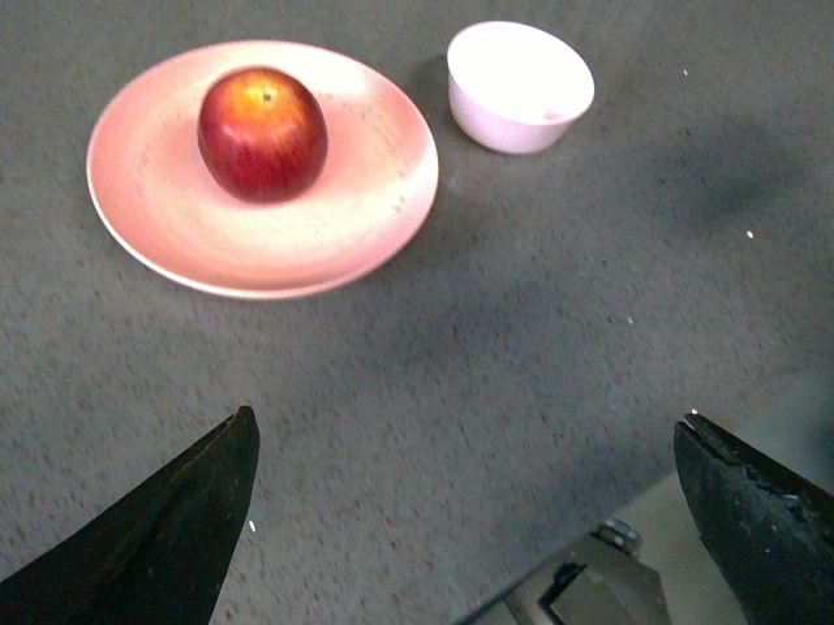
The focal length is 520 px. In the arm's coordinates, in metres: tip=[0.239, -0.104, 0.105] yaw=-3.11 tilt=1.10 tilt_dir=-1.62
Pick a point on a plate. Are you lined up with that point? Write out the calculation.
Plate: pixel (218, 244)
Where the gripper would land if it went straight down: (364, 565)
Gap right in the image ≈ -0.106 m
Gap up in the image ≈ 0.182 m
Image right, in the arm's axes = (cos(yaw), sin(yaw)) = (cos(-3.11), sin(-3.11)) = (-1.000, -0.032)
Image up, in the arm's axes = (-sin(yaw), cos(yaw)) = (0.032, -1.000)
Move = gap right · image right + gap up · image up = -0.106 · (-1.000, -0.032) + 0.182 · (0.032, -1.000) = (0.112, -0.179) m
Goal = tip + move = (0.239, -0.104) + (0.112, -0.179) = (0.351, -0.283) m
Length of the move = √(0.112² + (-0.179)²) = 0.211 m
Lined up (within 0.02 m)? 0.211 ≥ 0.02, so no
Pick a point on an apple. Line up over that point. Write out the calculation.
Apple: pixel (262, 129)
Where the gripper would land if it went straight down: (364, 565)
Gap right in the image ≈ -0.079 m
Gap up in the image ≈ 0.214 m
Image right, in the arm's axes = (cos(yaw), sin(yaw)) = (cos(-3.11), sin(-3.11)) = (-1.000, -0.032)
Image up, in the arm's axes = (-sin(yaw), cos(yaw)) = (0.032, -1.000)
Move = gap right · image right + gap up · image up = -0.079 · (-1.000, -0.032) + 0.214 · (0.032, -1.000) = (0.086, -0.211) m
Goal = tip + move = (0.239, -0.104) + (0.086, -0.211) = (0.325, -0.315) m
Length of the move = √(0.086² + (-0.211)²) = 0.228 m
Lined up before the move (within 0.02 m)? 0.228 ≥ 0.02, so no
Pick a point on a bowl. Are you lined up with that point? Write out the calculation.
Bowl: pixel (519, 83)
Where the gripper would land if it went straight down: (364, 565)
Gap right in the image ≈ 0.108 m
Gap up in the image ≈ 0.387 m
Image right, in the arm's axes = (cos(yaw), sin(yaw)) = (cos(-3.11), sin(-3.11)) = (-1.000, -0.032)
Image up, in the arm's axes = (-sin(yaw), cos(yaw)) = (0.032, -1.000)
Move = gap right · image right + gap up · image up = 0.108 · (-1.000, -0.032) + 0.387 · (0.032, -1.000) = (-0.096, -0.390) m
Goal = tip + move = (0.239, -0.104) + (-0.096, -0.390) = (0.143, -0.494) m
Length of the move = √((-0.096)² + (-0.390)²) = 0.402 m
Lined up (within 0.02 m)? 0.402 ≥ 0.02, so no
